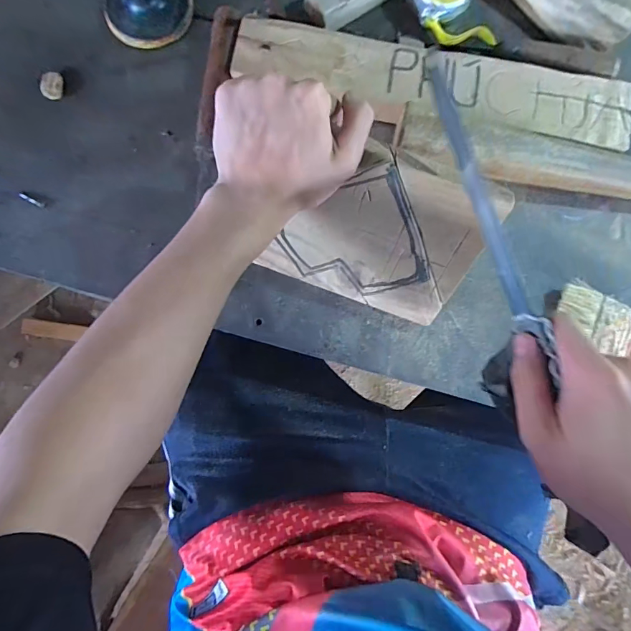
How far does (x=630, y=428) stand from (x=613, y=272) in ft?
0.920

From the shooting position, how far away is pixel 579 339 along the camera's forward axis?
23.4 cm

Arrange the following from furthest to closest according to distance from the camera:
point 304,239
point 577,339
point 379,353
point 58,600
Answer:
1. point 379,353
2. point 304,239
3. point 577,339
4. point 58,600

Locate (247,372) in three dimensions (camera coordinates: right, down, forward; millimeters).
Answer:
(-76, 63, 447)

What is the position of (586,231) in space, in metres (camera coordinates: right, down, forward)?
(0.284, -0.088, 0.420)

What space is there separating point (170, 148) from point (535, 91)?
374mm

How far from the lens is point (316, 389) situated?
1.518 ft

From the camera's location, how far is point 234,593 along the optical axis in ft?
1.136

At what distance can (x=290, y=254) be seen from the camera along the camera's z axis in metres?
0.377

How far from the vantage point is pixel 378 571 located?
0.346 metres

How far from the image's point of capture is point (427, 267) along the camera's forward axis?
349mm

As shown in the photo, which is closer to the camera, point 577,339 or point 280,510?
point 577,339

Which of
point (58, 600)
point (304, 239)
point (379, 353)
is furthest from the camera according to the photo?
point (379, 353)

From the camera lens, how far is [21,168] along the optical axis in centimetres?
40.8

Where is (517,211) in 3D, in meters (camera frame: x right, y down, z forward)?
(0.210, -0.109, 0.418)

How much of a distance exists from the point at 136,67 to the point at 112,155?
103 millimetres

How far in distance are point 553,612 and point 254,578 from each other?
1.237 metres

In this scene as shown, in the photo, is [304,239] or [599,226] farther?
[599,226]

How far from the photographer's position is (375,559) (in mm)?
361

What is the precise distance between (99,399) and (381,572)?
0.276 metres

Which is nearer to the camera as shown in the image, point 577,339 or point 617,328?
point 577,339

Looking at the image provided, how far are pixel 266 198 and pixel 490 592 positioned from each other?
0.397 m

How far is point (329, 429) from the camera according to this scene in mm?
439
